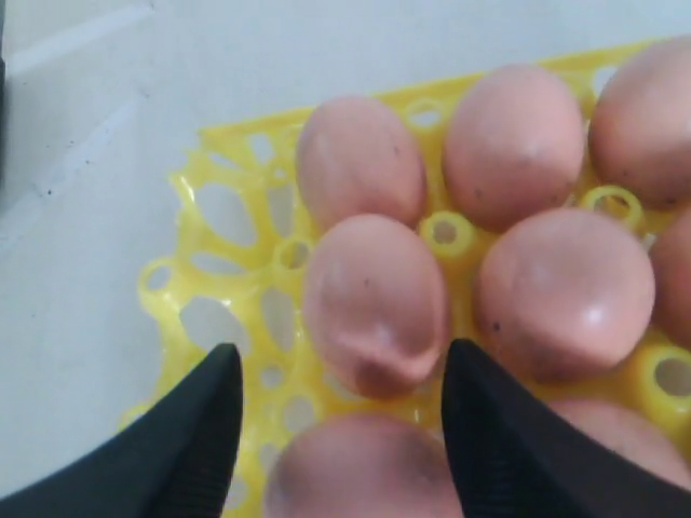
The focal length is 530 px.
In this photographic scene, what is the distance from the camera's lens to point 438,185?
17.6 cm

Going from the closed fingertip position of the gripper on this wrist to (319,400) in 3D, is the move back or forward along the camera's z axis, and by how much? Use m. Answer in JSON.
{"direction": "forward", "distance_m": 0.039}

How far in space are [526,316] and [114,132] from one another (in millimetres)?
243

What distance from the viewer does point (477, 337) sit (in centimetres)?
15.1

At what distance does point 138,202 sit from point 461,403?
20.6 centimetres

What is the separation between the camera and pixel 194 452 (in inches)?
3.40

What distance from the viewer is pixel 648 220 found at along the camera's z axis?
0.157 meters

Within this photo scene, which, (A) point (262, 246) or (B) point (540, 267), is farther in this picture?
(A) point (262, 246)

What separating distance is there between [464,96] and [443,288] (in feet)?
0.202

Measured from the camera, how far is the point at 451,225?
16.3 cm

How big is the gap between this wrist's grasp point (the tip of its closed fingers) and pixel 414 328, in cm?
2.4

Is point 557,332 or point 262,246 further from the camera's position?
point 262,246

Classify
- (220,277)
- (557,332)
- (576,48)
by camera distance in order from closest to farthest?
(557,332) → (220,277) → (576,48)

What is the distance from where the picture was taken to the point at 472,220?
16.7 cm

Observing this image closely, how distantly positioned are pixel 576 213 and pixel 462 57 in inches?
6.03

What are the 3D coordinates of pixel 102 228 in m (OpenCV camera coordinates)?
(-0.116, -0.004, 0.258)

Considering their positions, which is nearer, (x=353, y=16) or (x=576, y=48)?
(x=576, y=48)

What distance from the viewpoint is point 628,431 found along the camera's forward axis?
0.368 feet

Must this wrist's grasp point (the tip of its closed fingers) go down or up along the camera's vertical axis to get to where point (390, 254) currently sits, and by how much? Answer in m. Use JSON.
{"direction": "up", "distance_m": 0.027}

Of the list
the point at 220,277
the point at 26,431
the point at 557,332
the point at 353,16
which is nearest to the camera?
the point at 557,332

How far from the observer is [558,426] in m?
0.084

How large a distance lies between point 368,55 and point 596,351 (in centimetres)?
19.9

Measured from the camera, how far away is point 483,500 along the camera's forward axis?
9.3cm

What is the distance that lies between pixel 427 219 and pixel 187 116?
16.9 cm

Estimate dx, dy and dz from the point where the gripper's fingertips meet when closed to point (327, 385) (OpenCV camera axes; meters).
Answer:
(-0.004, 0.012, 0.037)

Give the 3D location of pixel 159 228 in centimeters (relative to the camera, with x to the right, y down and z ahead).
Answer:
(-8.7, -0.4, 25.1)

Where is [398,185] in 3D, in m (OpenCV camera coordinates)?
(0.016, -0.015, 0.159)
